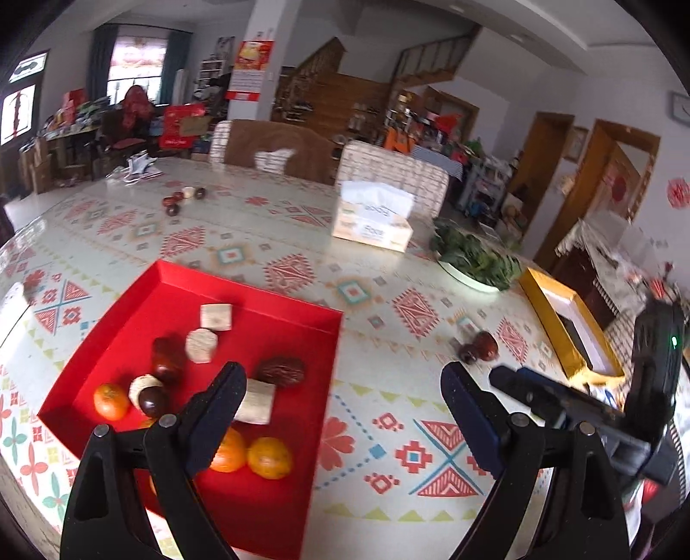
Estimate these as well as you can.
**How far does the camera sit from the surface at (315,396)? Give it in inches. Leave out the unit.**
8.9

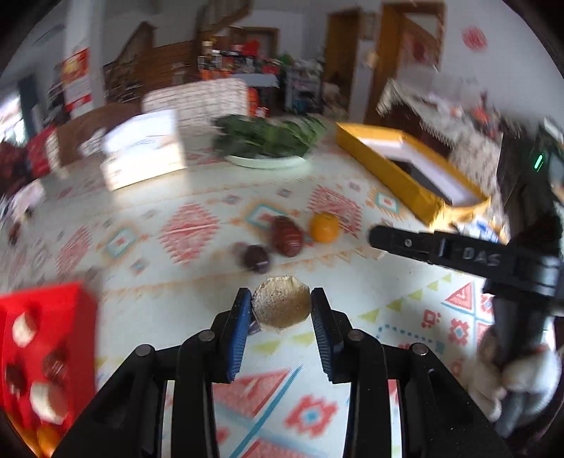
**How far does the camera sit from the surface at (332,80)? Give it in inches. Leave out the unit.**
114.8

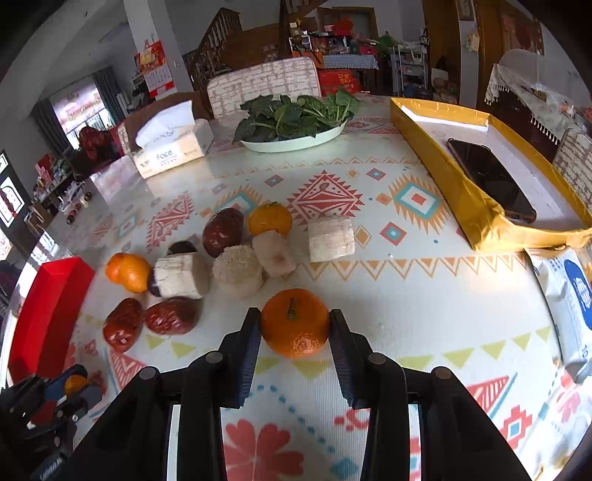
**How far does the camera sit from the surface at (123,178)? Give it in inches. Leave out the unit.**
16.8

